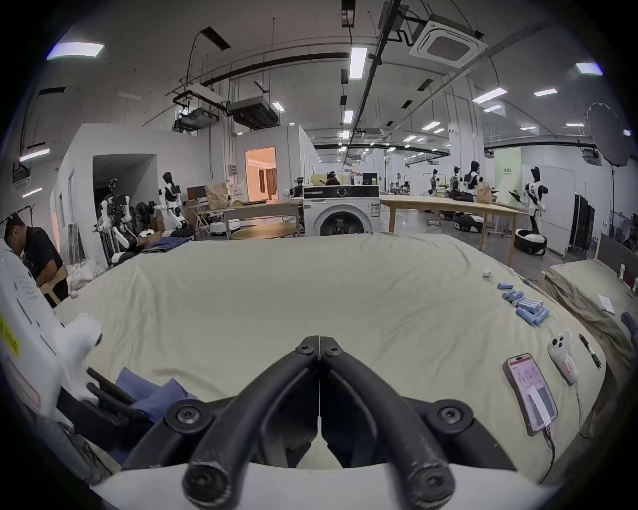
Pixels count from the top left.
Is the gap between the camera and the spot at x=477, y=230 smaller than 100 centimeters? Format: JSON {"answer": false}
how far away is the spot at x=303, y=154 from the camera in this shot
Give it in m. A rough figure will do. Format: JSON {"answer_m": 6.13}
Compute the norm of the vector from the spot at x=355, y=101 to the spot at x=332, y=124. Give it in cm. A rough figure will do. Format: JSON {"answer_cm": 156}
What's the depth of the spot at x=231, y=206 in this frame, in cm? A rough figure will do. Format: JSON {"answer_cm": 161}
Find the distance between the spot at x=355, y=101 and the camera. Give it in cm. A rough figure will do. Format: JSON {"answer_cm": 652}
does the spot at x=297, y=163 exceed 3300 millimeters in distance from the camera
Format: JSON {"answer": true}
